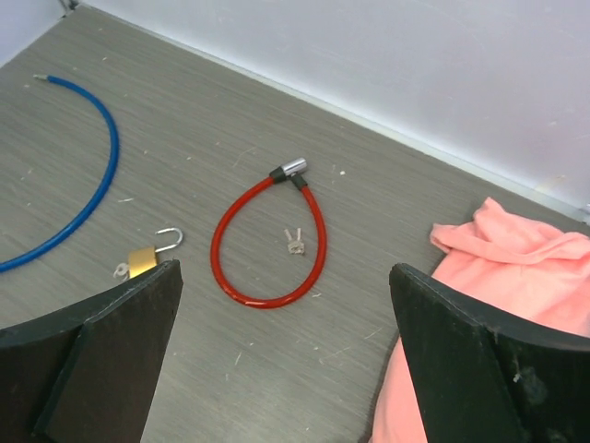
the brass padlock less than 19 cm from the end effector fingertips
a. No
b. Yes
a.
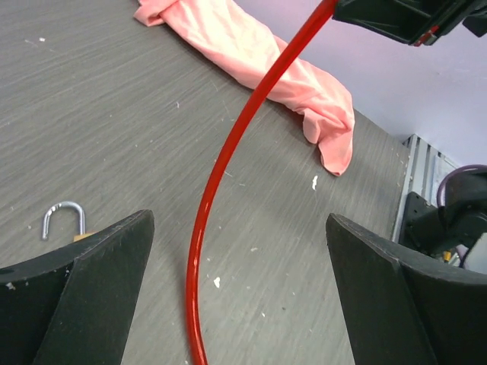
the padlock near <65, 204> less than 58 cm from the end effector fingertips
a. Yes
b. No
a.
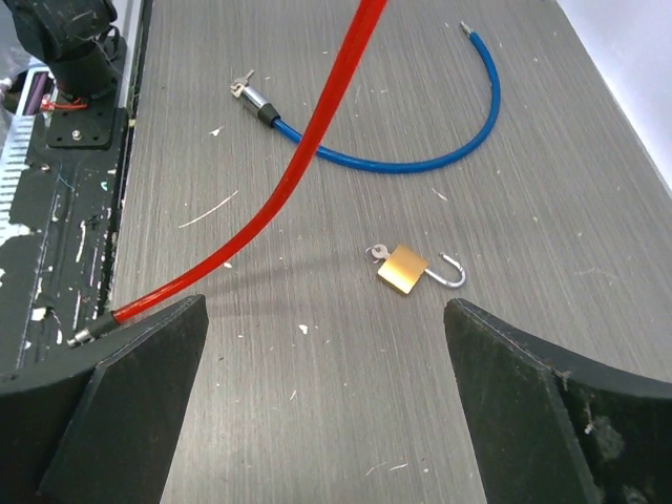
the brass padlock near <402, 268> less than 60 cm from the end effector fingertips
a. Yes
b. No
a.
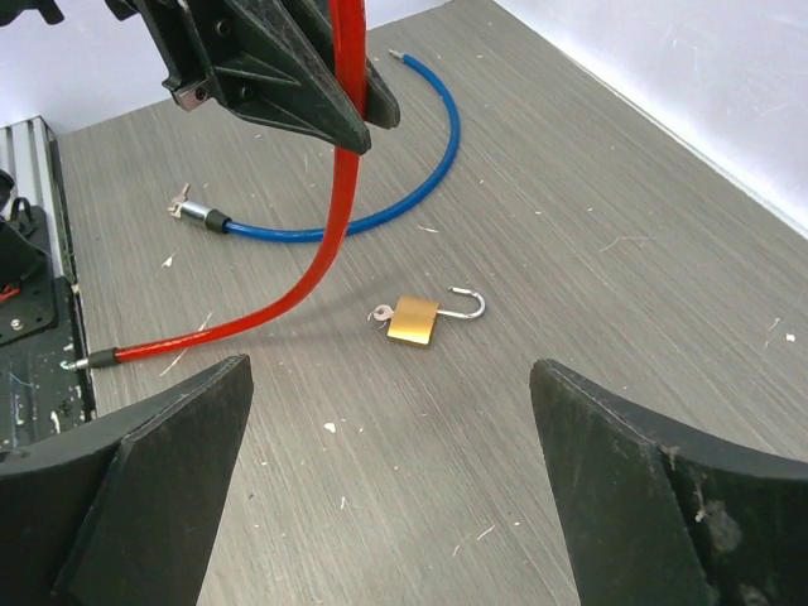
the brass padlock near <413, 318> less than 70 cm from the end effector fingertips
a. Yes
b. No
a.
